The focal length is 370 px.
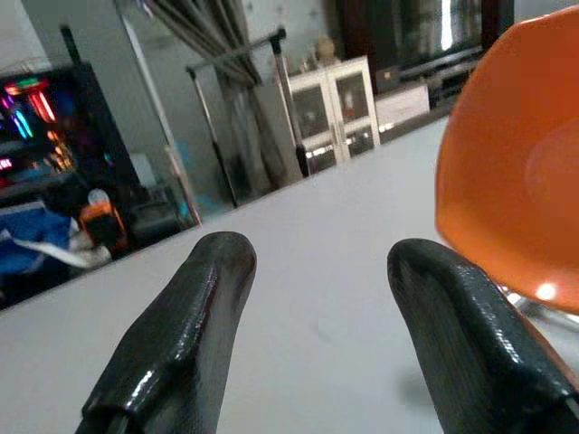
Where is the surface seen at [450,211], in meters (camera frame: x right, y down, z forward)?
(0.108, -0.003, 0.248)

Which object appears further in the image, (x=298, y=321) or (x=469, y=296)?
(x=298, y=321)

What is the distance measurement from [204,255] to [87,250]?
748 millimetres

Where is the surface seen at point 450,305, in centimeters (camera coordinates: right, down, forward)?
(3.0, 1.7, 6.9)

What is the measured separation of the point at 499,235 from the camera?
0.774 feet

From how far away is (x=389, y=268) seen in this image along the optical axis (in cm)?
10.7

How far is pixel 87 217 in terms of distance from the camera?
74.1 centimetres

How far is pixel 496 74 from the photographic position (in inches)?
9.38

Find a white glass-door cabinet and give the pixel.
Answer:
(340,114)

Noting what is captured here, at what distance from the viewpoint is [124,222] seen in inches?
30.38

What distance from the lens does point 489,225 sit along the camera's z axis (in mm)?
241

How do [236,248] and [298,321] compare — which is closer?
[236,248]

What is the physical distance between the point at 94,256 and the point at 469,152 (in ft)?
2.226

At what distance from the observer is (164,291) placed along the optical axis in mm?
73

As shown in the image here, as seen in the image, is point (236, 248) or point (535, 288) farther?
point (535, 288)

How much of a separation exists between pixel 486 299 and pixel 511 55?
0.229m

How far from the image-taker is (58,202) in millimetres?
894
